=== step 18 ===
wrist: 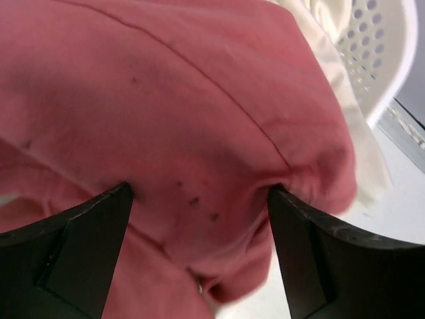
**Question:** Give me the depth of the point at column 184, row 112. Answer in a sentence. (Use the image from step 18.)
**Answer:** The point at column 184, row 112 sits 0.135 meters from the camera.

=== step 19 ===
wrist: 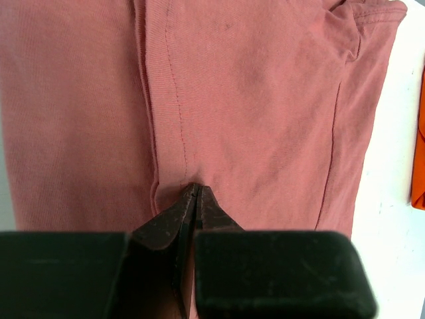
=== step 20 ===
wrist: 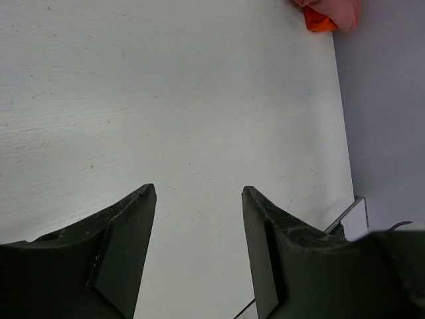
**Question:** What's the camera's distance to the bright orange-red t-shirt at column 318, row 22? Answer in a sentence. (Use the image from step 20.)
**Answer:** In camera coordinates, the bright orange-red t-shirt at column 318, row 22 has a depth of 0.555 meters.

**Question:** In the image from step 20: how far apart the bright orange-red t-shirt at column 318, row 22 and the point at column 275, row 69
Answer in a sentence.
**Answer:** The actual distance between the bright orange-red t-shirt at column 318, row 22 and the point at column 275, row 69 is close to 0.202 meters.

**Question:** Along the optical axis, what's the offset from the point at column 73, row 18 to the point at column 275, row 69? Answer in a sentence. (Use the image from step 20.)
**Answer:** Behind the point at column 73, row 18, at a greater camera distance, sits the point at column 275, row 69, by 0.234 meters.

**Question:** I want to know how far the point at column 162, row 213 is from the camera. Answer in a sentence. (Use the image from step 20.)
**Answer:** The point at column 162, row 213 sits 0.286 meters from the camera.

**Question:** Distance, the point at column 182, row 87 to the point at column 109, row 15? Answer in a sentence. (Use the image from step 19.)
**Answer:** Measured point to point, the point at column 182, row 87 and the point at column 109, row 15 are 0.043 meters apart.

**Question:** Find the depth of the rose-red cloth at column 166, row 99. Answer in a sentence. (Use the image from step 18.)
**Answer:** The rose-red cloth at column 166, row 99 appears at a camera distance of 0.135 meters.

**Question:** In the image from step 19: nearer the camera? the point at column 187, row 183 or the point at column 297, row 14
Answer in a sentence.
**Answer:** From the camera's viewpoint, the closer of the point at column 187, row 183 and the point at column 297, row 14 is the point at column 187, row 183.

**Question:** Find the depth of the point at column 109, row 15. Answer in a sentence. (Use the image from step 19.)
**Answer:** The distance from the camera to the point at column 109, row 15 is 0.107 meters.

